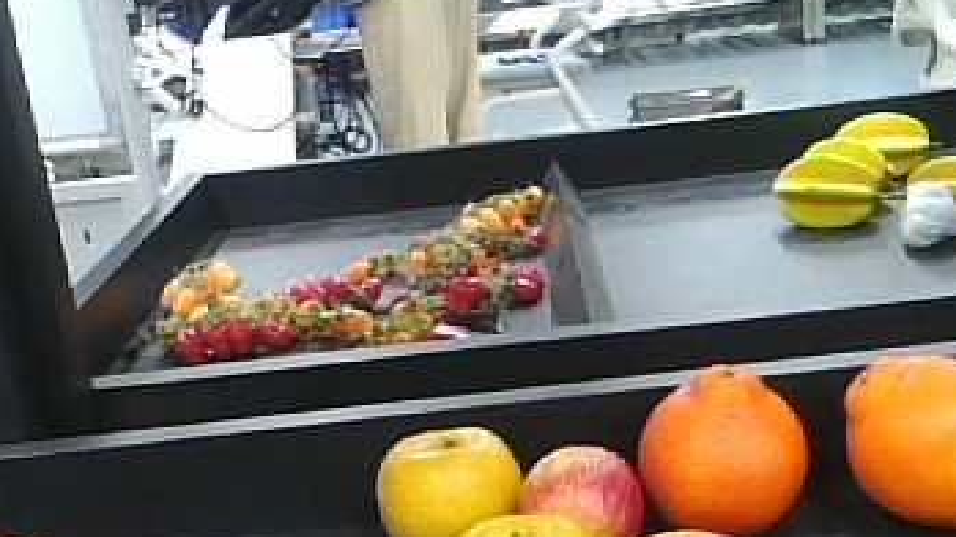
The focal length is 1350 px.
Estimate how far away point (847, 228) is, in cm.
132.7
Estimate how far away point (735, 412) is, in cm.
73.4
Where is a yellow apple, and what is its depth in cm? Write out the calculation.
Pixel: (445, 480)
Opposite edges: (385, 527), (502, 440)
Span in the image = √((502 - 385)² + (527 - 440)²) = 146 px
Real span ≈ 8.1 cm
Depth = focal length · real span / span in the image = 1350 · 8.1 / 146 = 74.9 cm
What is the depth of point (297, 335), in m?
1.17
